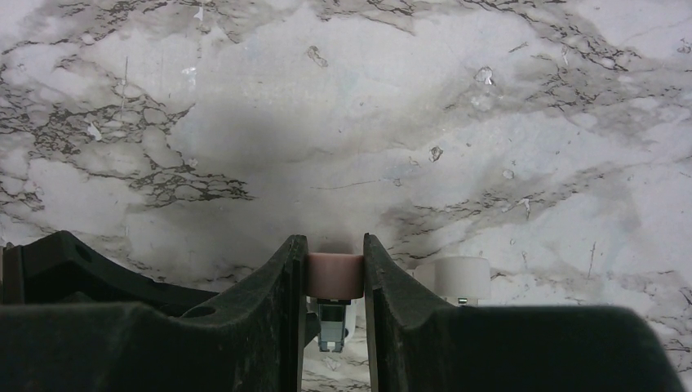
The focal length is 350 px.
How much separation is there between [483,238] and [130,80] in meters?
0.209

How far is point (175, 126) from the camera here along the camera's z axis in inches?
7.43

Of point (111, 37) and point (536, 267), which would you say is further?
point (536, 267)

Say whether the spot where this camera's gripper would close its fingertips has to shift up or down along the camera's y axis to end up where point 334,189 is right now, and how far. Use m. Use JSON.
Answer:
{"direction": "up", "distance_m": 0.023}

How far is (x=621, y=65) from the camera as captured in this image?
0.176 m

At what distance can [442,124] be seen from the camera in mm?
185

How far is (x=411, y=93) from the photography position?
181 mm

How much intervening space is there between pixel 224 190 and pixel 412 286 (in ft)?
0.458

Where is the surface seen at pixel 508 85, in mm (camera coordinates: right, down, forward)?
(82, -57, 179)

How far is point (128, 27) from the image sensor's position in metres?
0.176

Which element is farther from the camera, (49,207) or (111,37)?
(49,207)

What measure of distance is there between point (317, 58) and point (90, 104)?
0.406 ft

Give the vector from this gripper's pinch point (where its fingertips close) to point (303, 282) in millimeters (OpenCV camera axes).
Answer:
(-10, 10, -26)

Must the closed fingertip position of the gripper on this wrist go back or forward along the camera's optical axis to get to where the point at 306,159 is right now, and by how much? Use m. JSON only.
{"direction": "forward", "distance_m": 0.042}

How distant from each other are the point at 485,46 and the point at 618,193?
109 mm

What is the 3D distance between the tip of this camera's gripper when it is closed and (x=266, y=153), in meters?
0.071

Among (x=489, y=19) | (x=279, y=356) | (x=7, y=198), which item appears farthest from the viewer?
(x=7, y=198)

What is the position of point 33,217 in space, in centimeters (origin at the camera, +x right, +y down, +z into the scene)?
(-18.4, 1.2, 20.4)

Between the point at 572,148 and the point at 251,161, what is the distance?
172mm

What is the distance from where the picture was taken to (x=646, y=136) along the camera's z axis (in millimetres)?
184

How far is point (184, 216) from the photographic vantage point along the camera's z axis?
0.660ft

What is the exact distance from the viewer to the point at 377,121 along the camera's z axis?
0.185 metres

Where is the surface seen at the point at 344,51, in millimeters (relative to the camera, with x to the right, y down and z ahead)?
(-2, -74, 177)

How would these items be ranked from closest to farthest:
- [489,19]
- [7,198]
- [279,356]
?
[279,356]
[489,19]
[7,198]

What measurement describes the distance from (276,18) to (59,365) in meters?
0.177

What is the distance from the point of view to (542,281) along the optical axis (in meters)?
0.206

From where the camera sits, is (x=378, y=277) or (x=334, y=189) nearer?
(x=378, y=277)
